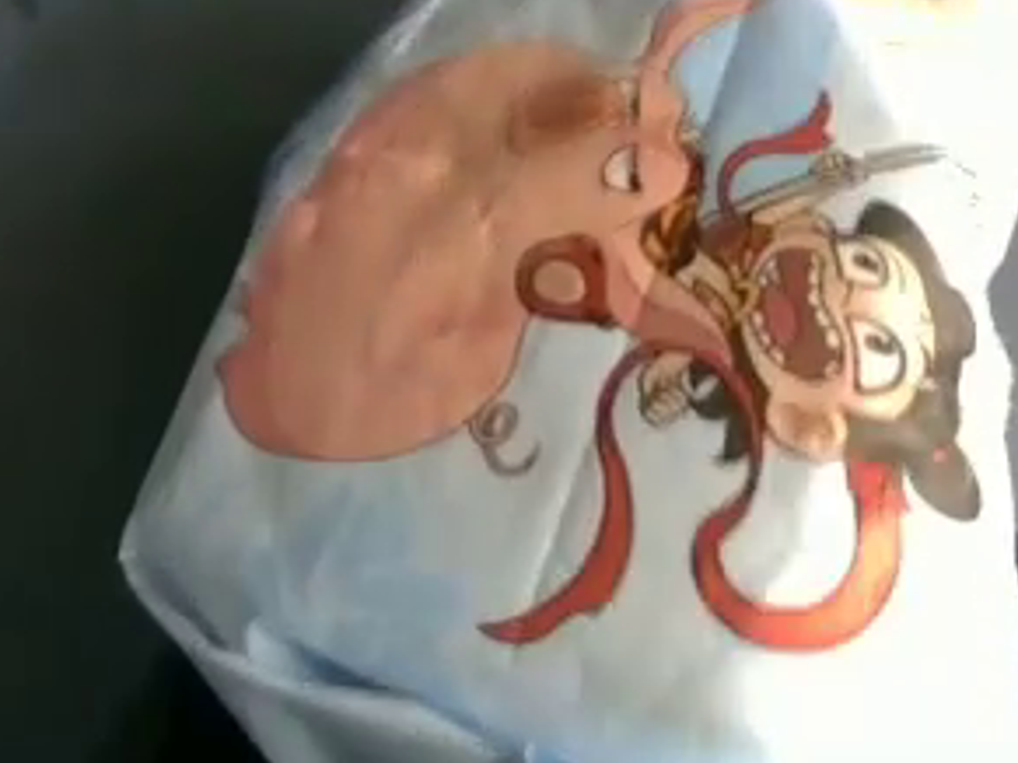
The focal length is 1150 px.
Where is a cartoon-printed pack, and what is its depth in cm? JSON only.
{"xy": [571, 533], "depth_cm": 8.3}
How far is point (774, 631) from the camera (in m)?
0.079
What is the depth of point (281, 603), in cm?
8.4
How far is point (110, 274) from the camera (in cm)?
22.8
